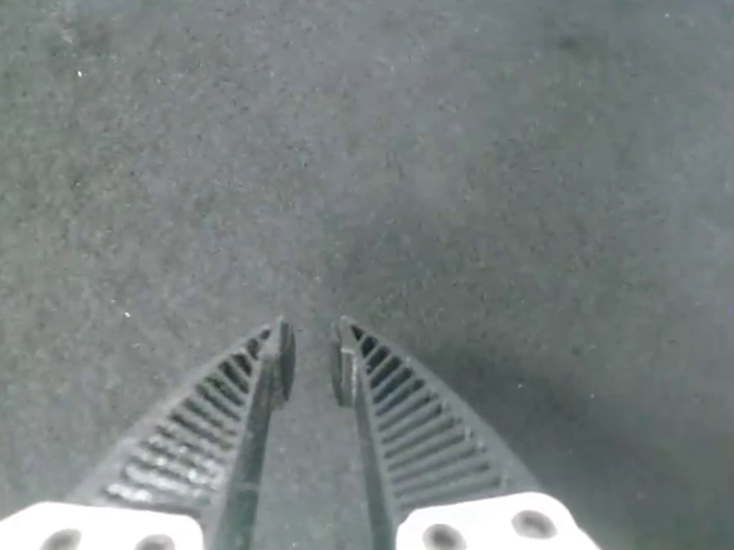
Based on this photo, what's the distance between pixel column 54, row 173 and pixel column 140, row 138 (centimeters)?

2.8 cm

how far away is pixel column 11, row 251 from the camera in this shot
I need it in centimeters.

16.7 cm

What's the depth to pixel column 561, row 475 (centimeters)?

15.5 cm

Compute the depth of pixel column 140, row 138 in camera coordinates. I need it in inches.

6.8 in

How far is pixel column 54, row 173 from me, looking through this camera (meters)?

0.171 m

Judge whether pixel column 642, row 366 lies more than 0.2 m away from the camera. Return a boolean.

False

